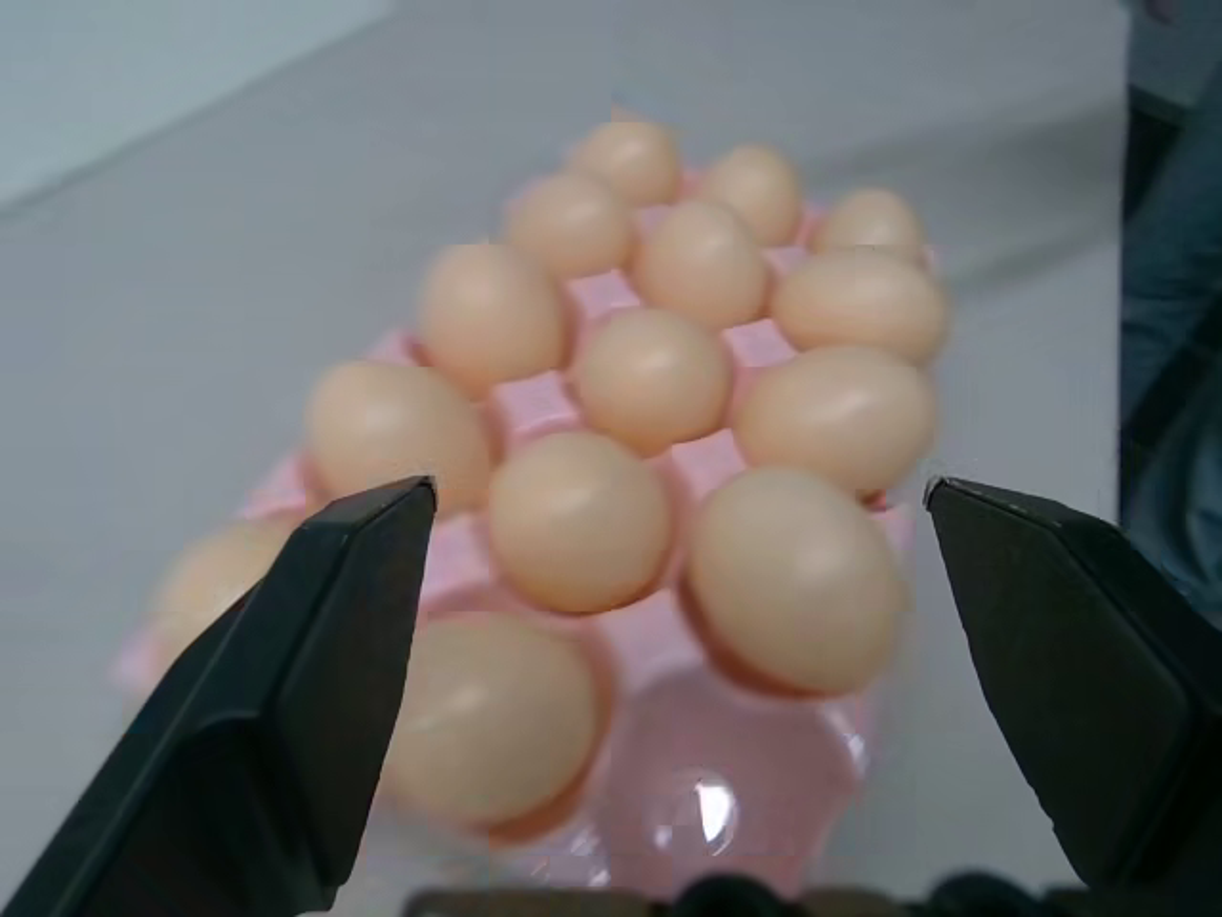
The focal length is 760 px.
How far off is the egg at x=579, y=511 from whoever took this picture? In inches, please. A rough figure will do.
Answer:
6 in
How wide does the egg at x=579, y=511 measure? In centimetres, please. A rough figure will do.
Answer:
4 cm
